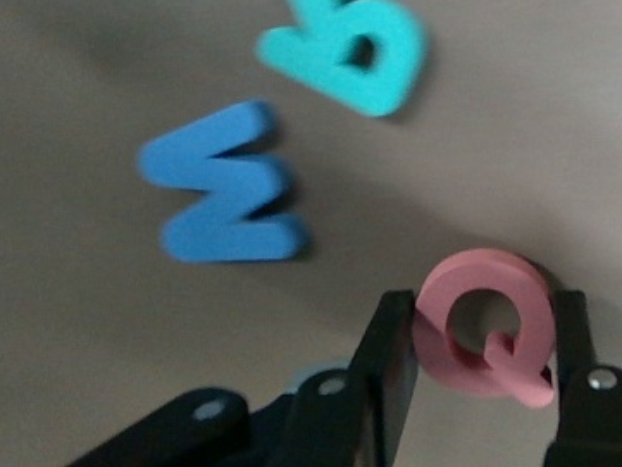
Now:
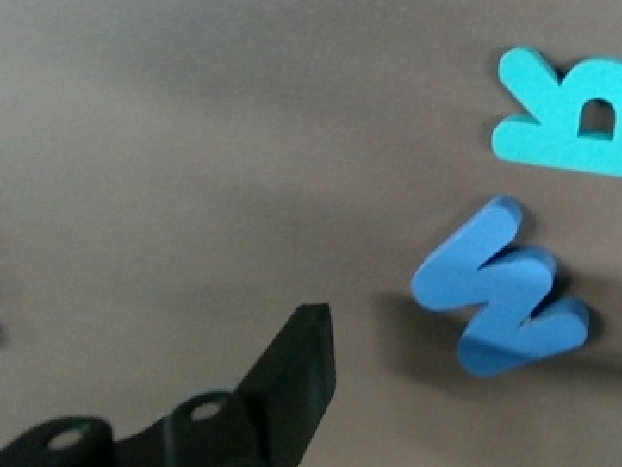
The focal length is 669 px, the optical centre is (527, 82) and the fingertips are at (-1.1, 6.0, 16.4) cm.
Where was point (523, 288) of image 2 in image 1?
[244, 190]
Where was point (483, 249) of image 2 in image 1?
[219, 141]
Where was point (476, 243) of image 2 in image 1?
[214, 134]
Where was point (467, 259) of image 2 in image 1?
[201, 146]
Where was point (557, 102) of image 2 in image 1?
[331, 26]
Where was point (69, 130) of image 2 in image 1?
out of view
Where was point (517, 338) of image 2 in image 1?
[224, 234]
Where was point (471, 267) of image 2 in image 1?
[201, 155]
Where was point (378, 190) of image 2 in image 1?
[138, 55]
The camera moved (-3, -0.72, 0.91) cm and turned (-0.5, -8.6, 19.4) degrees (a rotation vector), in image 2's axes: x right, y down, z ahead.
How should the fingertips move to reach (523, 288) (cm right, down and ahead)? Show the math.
Same point in image 1: (244, 190)
Lens distortion: small
Without the rotation = (244, 190) rotated by (0.5, 8.6, -19.4) degrees = (402, 247)
Disparity in x = 402 - 523 = -121 px
Pixels from centre = 402 - 527 = -125 px
Depth = (focal length * move right - pixels from centre * move ahead) / disparity = (669 * (-3) - (-125) * 0.91) / (-121) = (-2007 - (-113.75)) / (-121) = -1893.25 / (-121) = 15.6 cm
Right of the camera = (x - centre x) * depth / focal length = (523 - 527) * 15.6 / 669 = -0.1 cm
Down from the camera = (y - centre y) * depth / focal length = (288 - 82) * 15.6 / 669 = 4.8 cm
Offset = (right, down, depth) - fingertips = (-0.1, 4.8, 15.6) - (-1.1, 6.0, 16.4) = (1.0, -1.2, -0.8) cm
Between the fingers? maybe
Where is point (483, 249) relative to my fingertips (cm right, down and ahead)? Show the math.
Same point in image 1: (219, 141)
Lens distortion: small
Without the rotation = (219, 141) rotated by (0.5, 8.6, -19.4) degrees = (366, 210)
Disparity in x = 366 - 483 = -117 px
Pixels from centre = 366 - 527 = -161 px
Depth = (focal length * move right - pixels from centre * move ahead) / disparity = (669 * (-3) - (-161) * 0.91) / (-117) = (-2007 - (-146.51)) / (-117) = -1860.49 / (-117) = 15.9 cm
Right of the camera = (x - centre x) * depth / focal length = (483 - 527) * 15.9 / 669 = -1.0 cm
Down from the camera = (y - centre y) * depth / focal length = (249 - 82) * 15.9 / 669 = 4.0 cm
Offset = (right, down, depth) - fingertips = (-1.0, 4.0, 15.9) - (-1.1, 6.0, 16.4) = (0.1, -2.0, -0.5) cm
Between the fingers? no
